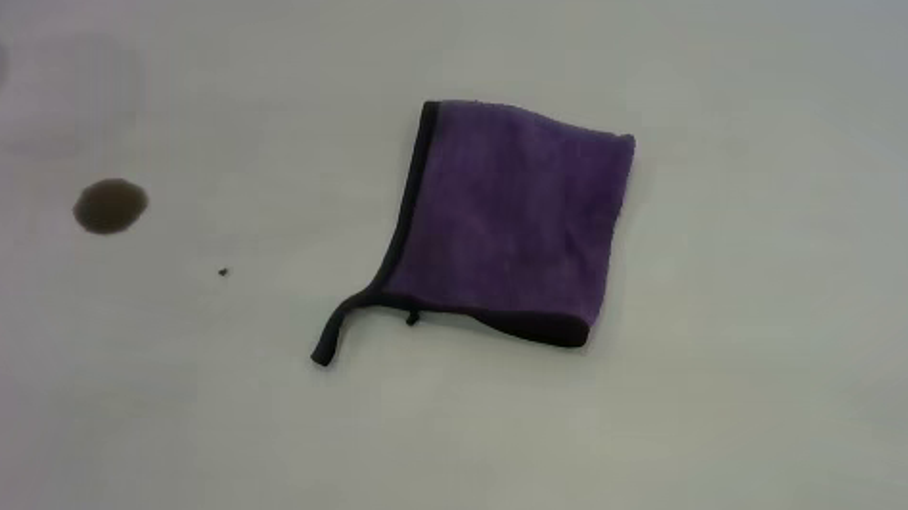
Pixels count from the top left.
What's the 3D distance the stain near (110, 208) to the rag near (508, 225), in cm? No need to be exact. Say it as you would aloud. Answer: Twenty centimetres.
the stain near (110, 208) broader than 1.4 centimetres
Answer yes or no. Answer: Yes.
